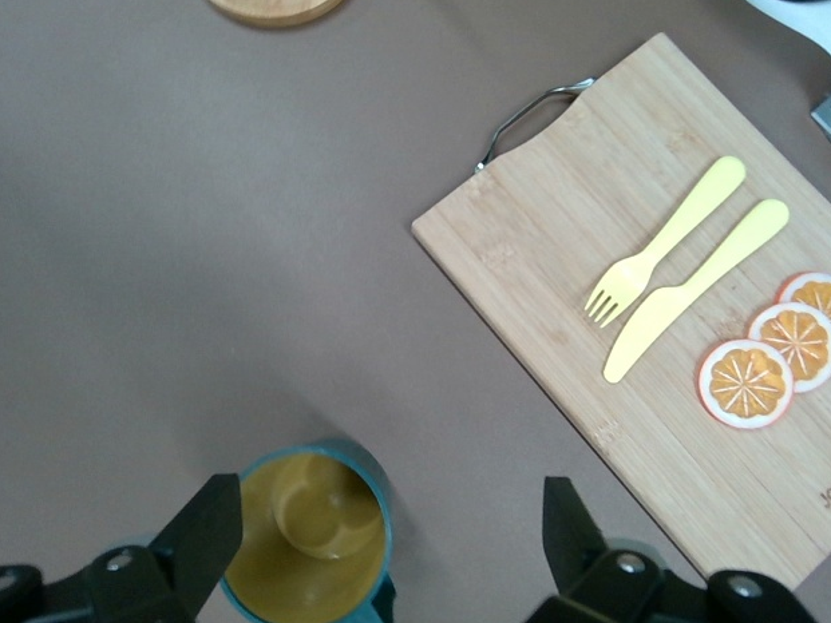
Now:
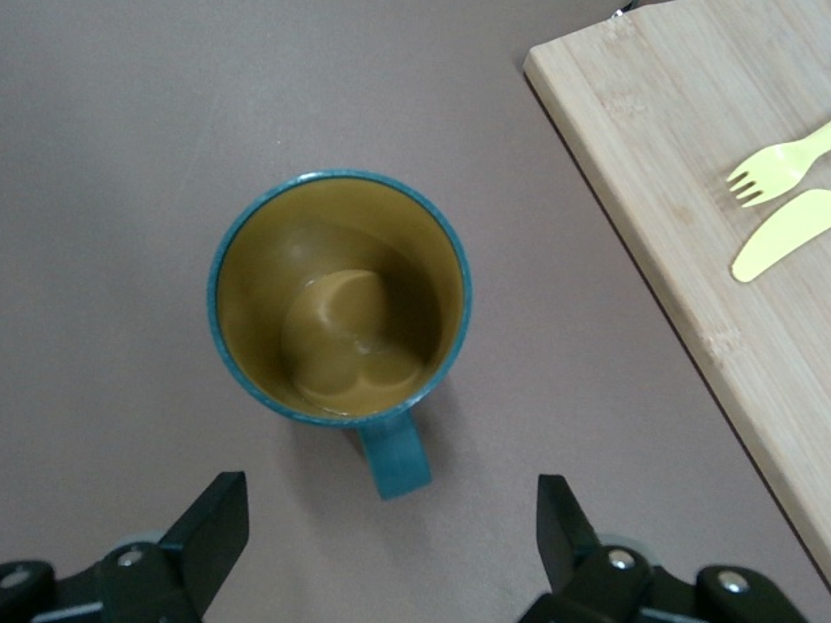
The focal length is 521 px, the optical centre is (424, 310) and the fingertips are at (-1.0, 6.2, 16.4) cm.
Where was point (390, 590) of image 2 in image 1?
out of view
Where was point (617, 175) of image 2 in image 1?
[501, 318]
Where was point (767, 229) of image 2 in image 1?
[627, 332]
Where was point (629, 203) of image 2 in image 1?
[515, 339]
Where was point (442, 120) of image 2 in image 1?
[357, 297]
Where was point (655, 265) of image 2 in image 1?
[544, 384]
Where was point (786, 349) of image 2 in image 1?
[655, 427]
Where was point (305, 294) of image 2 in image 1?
[286, 472]
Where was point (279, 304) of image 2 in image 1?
[268, 501]
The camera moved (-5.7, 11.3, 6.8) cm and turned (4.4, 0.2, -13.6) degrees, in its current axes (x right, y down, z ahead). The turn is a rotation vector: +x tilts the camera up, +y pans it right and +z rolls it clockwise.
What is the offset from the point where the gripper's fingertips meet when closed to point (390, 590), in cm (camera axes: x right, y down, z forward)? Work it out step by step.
Match in image 1: out of view, so can't triangulate
Depth ≈ 22.9 cm
Right of the camera = (x − centre x) × depth ÷ focal length = (390 − 424) × 22.9 ÷ 521 = -1.5 cm
Down from the camera = (y − centre y) × depth ÷ focal length = (590 − 310) × 22.9 ÷ 521 = 12.3 cm
From the fingertips = (right, down, depth) − fingertips = (-1.5, 12.3, 22.9) − (-1.0, 6.2, 16.4) = (-0.5, 6.1, 6.5) cm
Between the fingers? no
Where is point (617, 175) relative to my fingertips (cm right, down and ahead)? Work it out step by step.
Match in image 1: (501, 318)
Lens distortion: small
Corrected for the turn = (501, 318) rotated by (-4.4, -0.2, 13.6) degrees = (491, 376)
Shift in y = 376 − 175 = 201 px
Pixels from centre = 376 − 310 = 66 px
Depth = (focal length × move down − pixels from centre × move ahead) ÷ shift = (521 × 11.3 − 66 × 6.8) ÷ 201 = (5887.3 − 448.8) ÷ 201 = 5438.5 ÷ 201 = 27.1 cm
Right of the camera = (x − centre x) × depth ÷ focal length = (617 − 424) × 27.1 ÷ 521 = 10.0 cm
Down from the camera = (y − centre y) × depth ÷ focal length = (175 − 310) × 27.1 ÷ 521 = -7.0 cm
From the fingertips = (right, down, depth) − fingertips = (10.0, -7.0, 27.1) − (-1.0, 6.2, 16.4) = (11.0, -13.2, 10.7) cm
Between the fingers? no
